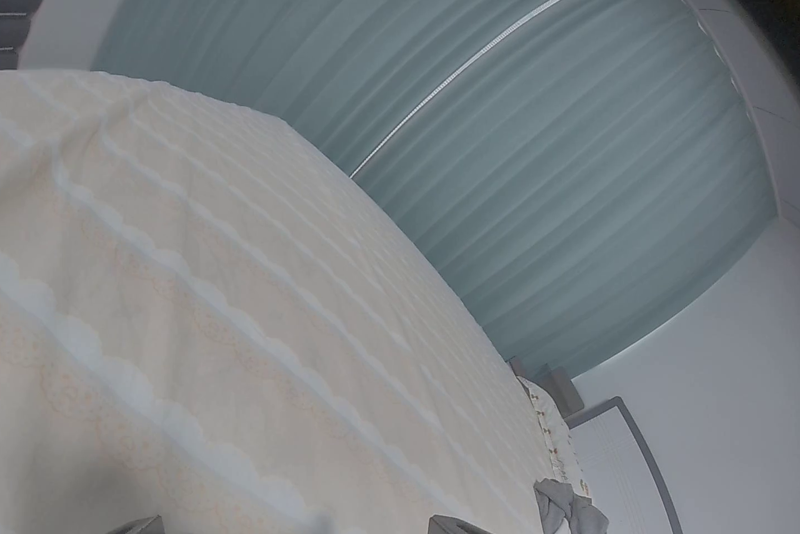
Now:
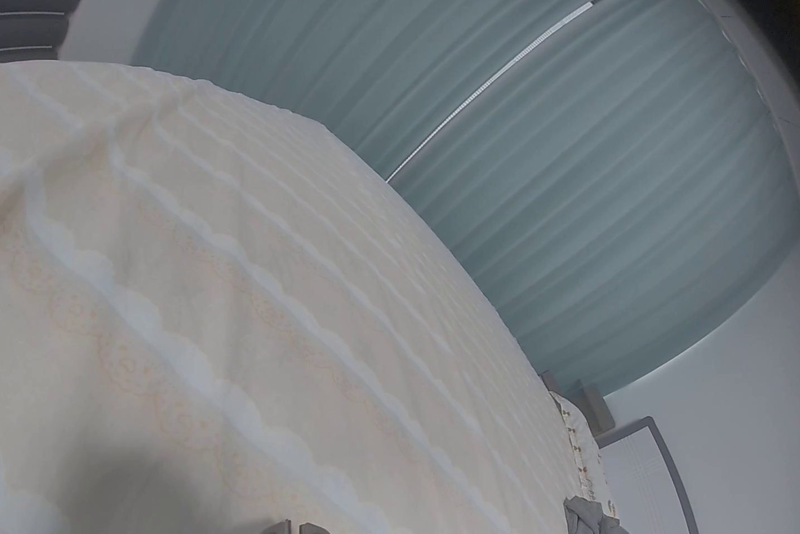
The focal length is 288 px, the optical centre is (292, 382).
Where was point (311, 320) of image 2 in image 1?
[257, 330]
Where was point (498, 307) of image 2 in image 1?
[464, 296]
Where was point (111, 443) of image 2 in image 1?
[59, 469]
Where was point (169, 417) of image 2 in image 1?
[111, 440]
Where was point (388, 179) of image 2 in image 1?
[353, 173]
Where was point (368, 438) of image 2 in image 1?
[316, 443]
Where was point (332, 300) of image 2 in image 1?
[280, 306]
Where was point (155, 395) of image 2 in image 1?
[97, 420]
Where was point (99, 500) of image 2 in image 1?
[51, 523]
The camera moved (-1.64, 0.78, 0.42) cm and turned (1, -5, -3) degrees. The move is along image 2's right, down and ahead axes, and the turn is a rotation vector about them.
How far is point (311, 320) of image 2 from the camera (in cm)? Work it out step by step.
Same point in image 1: (257, 330)
Lens distortion: small
Without the rotation = (257, 330) rotated by (-1, 5, 3) degrees = (285, 334)
Disparity in x = 285 - 311 = -26 px
Pixels from centre = 285 - 292 = -7 px
Depth = (focal length × move right - pixels from centre × move ahead) / disparity = (288 × (-1.64) - (-7) × 0.42) / (-26) = (-472.32 - (-2.94)) / (-26) = -469.38 / (-26) = 18.1 cm
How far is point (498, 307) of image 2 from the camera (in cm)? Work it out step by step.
Same point in image 1: (464, 296)
Lens distortion: too large to triangulate
Depth ≈ 120.2 cm
